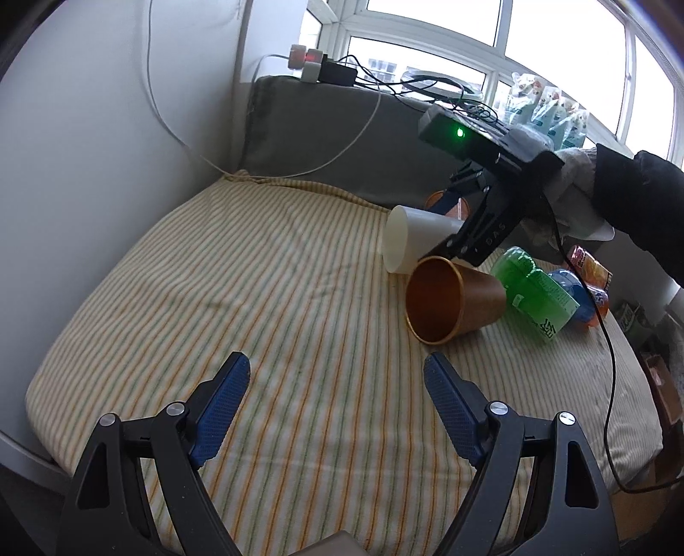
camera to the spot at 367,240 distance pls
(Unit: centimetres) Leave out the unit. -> 33.8
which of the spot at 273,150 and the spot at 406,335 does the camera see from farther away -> spot at 273,150
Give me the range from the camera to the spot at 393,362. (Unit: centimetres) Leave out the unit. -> 20.0
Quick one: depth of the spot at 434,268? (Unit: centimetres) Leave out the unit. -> 21.5
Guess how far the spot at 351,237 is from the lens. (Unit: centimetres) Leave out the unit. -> 33.7
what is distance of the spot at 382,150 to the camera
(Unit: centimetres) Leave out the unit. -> 40.5
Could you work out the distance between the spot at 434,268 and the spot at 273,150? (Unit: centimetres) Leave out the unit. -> 38.2
